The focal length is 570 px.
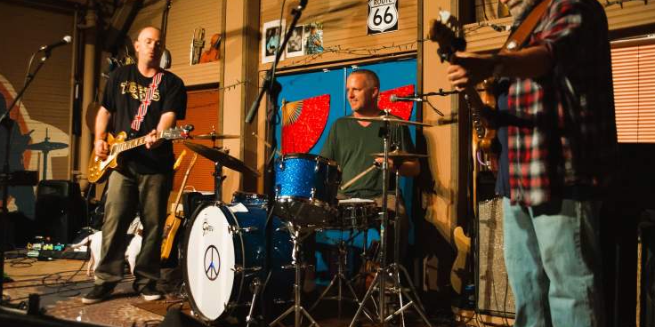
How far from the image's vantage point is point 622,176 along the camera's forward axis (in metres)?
3.48

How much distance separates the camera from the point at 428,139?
5.33m

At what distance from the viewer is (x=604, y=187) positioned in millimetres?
2332

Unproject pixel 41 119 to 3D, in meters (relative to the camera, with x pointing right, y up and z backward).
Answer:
(-4.74, 0.73, -9.39)

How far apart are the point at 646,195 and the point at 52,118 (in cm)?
894

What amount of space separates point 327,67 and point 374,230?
197cm

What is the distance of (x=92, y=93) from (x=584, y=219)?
8932mm

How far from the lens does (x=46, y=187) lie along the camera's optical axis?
8198 mm

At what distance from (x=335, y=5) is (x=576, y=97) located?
4.48m

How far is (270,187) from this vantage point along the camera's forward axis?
261 cm

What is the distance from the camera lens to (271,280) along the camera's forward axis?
4.08 metres

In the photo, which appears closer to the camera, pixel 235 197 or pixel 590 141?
pixel 590 141

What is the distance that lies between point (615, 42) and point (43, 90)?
8.56m

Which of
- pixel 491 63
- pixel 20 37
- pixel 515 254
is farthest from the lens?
pixel 20 37

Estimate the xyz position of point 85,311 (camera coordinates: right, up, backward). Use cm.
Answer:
(-184, -113, -434)

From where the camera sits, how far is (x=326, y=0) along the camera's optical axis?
21.3 feet

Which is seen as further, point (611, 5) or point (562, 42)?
point (611, 5)

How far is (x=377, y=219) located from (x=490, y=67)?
7.12ft

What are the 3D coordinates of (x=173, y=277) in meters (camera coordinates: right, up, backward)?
(-1.46, -1.08, -5.37)

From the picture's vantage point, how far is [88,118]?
30.3 feet

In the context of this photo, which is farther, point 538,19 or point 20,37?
point 20,37

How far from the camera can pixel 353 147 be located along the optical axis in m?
4.99

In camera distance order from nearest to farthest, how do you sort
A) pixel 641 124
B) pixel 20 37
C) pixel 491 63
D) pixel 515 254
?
1. pixel 491 63
2. pixel 515 254
3. pixel 641 124
4. pixel 20 37
